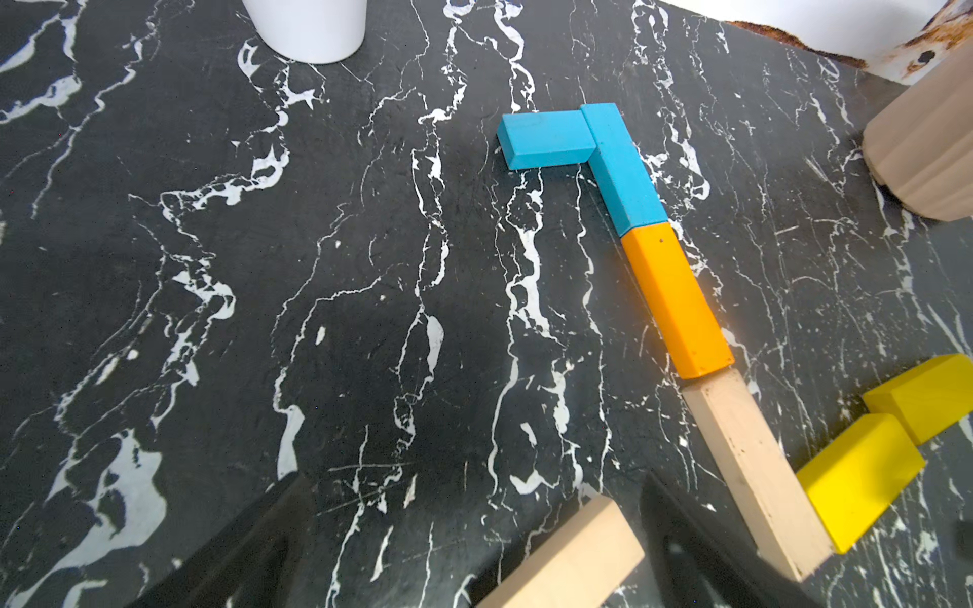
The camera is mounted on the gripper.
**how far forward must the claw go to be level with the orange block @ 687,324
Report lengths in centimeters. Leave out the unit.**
10.1

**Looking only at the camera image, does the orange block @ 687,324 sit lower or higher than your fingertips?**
higher

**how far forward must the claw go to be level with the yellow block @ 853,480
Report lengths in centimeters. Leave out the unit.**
5.6

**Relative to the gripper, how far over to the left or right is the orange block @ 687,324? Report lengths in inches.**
right by 4.6

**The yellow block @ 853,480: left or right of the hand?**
right

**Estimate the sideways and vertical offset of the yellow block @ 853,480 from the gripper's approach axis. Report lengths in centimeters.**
right by 19.7, then down by 7.4

